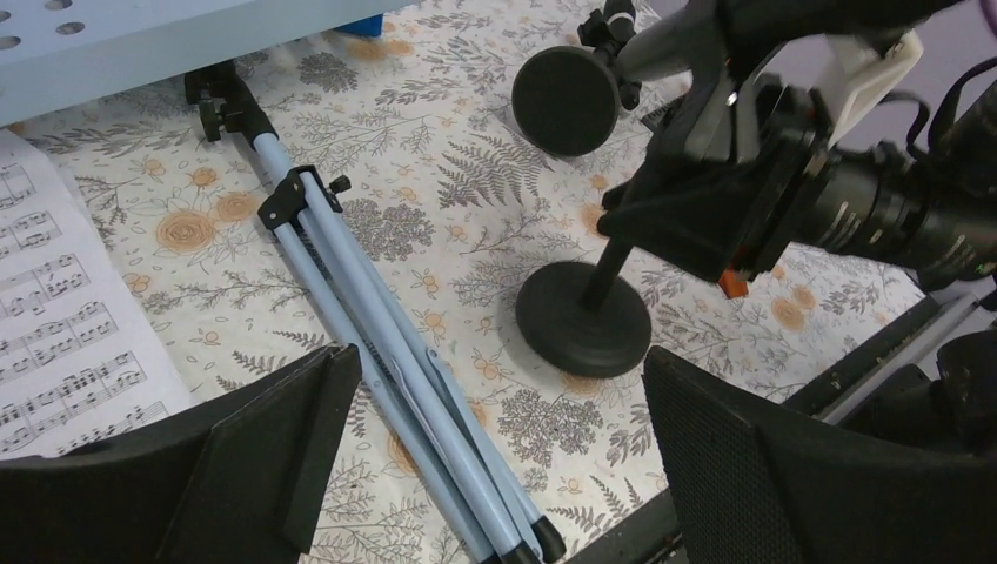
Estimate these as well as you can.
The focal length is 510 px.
Out of the paper @ [92, 384] and the round-based black holder @ [566, 93], which is closer in?
Answer: paper
With the gripper opened to 200 mm, will the round-based black holder @ [566, 93] fit between the fingers?
Answer: yep
